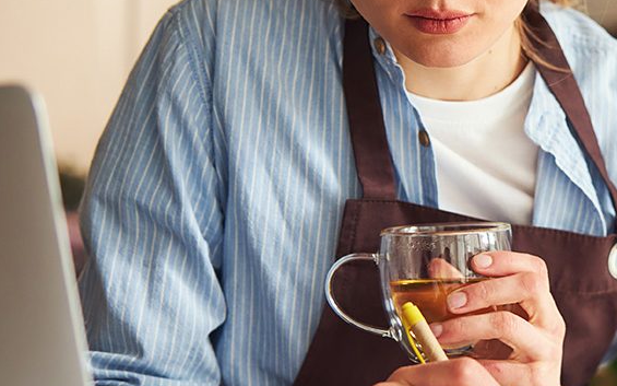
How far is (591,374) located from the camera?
1.27 meters

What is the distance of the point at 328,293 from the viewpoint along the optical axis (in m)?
1.04

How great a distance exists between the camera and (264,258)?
3.91 ft

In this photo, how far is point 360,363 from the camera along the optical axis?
46.4 inches

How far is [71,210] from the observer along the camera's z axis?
3.68 meters

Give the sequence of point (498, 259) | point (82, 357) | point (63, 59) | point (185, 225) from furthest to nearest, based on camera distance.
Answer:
point (63, 59) > point (185, 225) > point (498, 259) > point (82, 357)

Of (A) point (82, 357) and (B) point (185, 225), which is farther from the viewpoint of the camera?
(B) point (185, 225)

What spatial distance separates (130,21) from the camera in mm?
4184

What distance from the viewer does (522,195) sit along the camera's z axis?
4.06ft

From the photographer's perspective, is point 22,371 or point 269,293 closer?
point 22,371

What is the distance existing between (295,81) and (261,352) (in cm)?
28

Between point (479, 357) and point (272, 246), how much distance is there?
1.10ft

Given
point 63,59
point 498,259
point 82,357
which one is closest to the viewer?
point 82,357

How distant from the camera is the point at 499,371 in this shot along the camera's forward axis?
0.91 m

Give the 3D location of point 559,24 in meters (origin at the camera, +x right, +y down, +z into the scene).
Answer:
(0.28, -0.19, 1.34)

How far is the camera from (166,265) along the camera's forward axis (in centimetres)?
114

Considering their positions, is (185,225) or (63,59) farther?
(63,59)

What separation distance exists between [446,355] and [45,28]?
3.18 meters

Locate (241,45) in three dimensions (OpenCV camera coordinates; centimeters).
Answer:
(-7, -15, 125)

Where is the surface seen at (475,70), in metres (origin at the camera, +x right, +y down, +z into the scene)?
(0.18, -0.13, 1.28)

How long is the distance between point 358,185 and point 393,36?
188mm

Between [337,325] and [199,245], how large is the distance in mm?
155

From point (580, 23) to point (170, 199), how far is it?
524 millimetres
